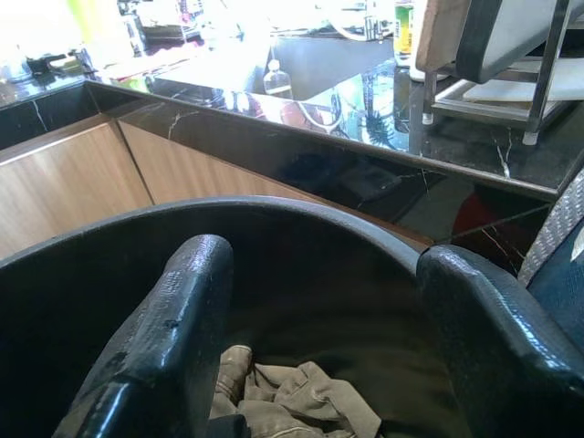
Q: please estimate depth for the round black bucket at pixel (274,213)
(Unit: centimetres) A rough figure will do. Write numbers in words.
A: Twenty-three centimetres.
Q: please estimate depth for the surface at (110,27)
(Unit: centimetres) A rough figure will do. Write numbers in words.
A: One hundred seventeen centimetres.
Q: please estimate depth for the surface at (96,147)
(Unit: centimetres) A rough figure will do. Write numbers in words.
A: One hundred five centimetres.
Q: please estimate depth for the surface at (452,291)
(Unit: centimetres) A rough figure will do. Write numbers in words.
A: Eight centimetres.
